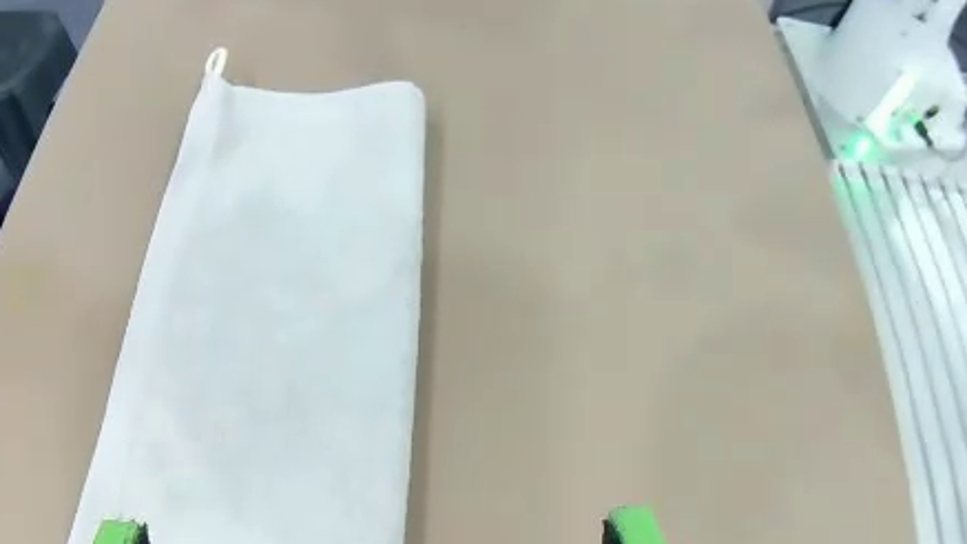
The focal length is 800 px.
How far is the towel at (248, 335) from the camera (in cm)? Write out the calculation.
Physical span ≈ 17.0 cm
Edges: (130, 321), (418, 355)
Span in the image = √((418 − 130)² + (355 − 321)²) = 290 px
Distance from the camera = focal length × physical span ÷ span in the image = 800 × 17.0 ÷ 290 = 46.9 cm
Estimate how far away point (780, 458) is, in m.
0.427
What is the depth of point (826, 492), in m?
0.416
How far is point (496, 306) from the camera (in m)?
0.479
